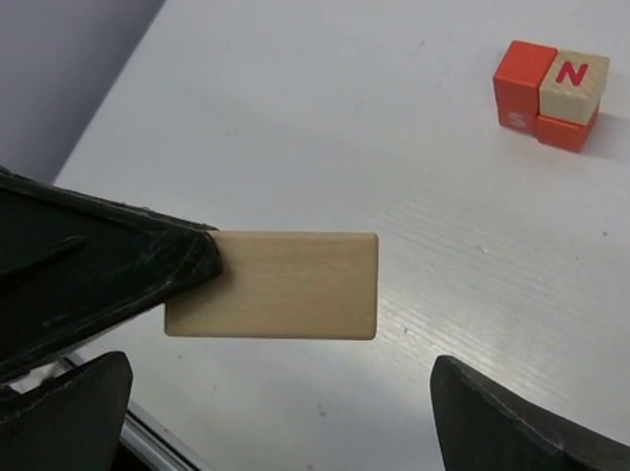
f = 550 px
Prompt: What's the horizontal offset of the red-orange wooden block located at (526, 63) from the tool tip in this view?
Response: right 147 millimeters

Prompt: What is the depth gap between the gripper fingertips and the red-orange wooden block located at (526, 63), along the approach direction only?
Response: 253 millimeters

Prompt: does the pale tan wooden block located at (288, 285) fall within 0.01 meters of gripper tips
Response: no

